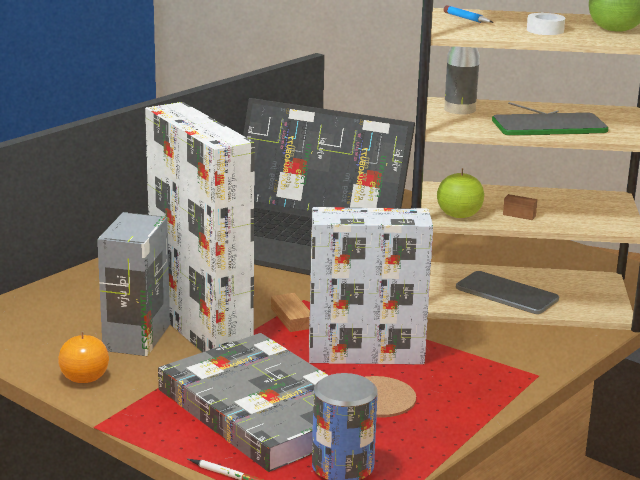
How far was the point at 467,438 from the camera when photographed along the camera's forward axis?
1.624 meters

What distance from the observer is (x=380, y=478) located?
1.538 metres

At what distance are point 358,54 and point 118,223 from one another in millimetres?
2675

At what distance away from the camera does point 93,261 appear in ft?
6.848

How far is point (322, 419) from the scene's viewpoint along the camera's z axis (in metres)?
1.500

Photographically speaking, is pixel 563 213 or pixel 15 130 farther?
pixel 15 130

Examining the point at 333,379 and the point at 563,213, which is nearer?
the point at 333,379

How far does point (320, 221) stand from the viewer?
1.720 m

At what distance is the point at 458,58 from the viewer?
188.0 cm

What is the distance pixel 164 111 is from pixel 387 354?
0.452 metres

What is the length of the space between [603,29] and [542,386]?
20.01 inches

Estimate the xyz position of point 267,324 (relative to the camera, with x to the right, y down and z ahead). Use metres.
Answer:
(-0.076, 0.122, 1.898)

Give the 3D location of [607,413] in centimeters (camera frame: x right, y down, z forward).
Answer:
(67.6, 40.8, 308.0)

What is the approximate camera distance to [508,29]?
182.3 centimetres

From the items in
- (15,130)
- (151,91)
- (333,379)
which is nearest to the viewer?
(333,379)

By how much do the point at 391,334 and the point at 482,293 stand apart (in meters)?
0.250

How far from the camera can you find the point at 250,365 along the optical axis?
171.4 centimetres
